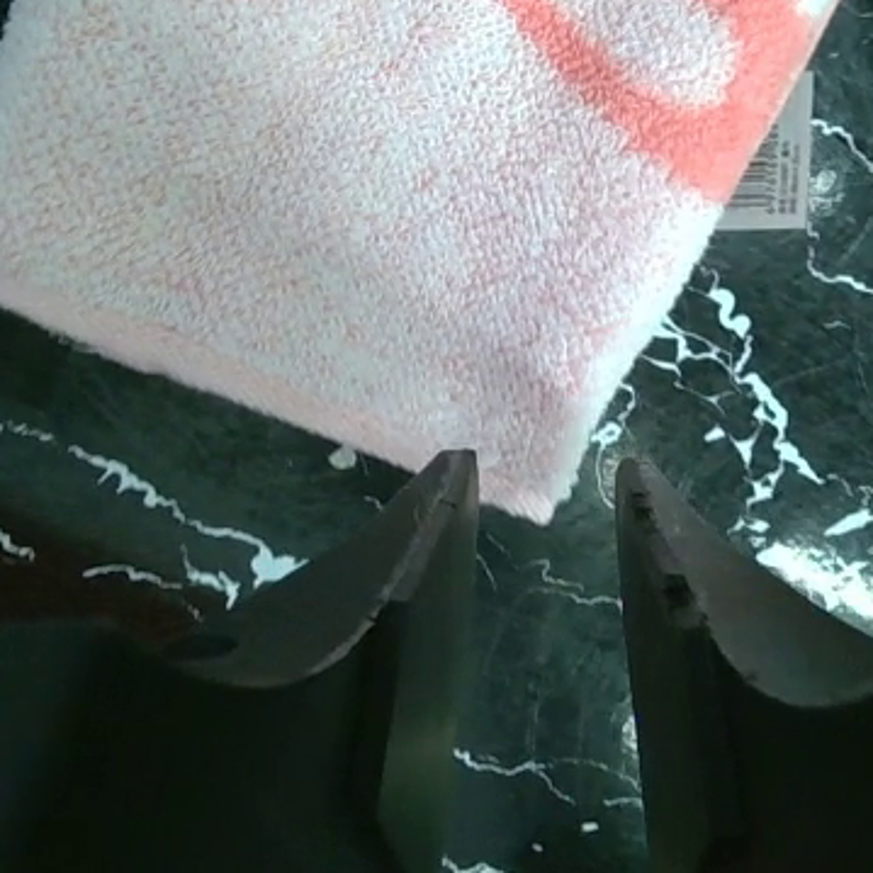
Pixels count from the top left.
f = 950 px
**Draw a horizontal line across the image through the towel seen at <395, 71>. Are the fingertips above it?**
no

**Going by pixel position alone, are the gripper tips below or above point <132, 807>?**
above

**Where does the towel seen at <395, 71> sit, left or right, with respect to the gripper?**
left

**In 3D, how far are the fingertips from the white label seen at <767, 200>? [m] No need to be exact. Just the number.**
0.09

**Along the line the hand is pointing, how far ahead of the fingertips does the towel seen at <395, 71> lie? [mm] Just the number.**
53

